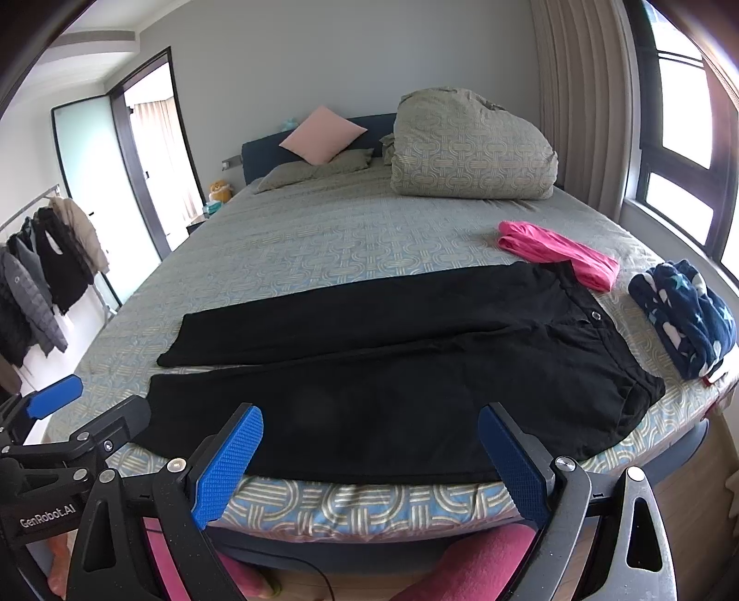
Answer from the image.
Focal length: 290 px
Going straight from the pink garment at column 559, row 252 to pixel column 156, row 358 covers 0.844m.
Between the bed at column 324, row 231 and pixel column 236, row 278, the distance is 0.280m.
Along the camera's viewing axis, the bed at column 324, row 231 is 0.747m out.
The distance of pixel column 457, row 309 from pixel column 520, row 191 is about 0.794m.
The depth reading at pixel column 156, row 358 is 0.403m.
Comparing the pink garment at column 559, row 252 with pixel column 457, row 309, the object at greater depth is the pink garment at column 559, row 252.
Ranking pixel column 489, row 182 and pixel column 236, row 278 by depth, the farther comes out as pixel column 489, row 182.
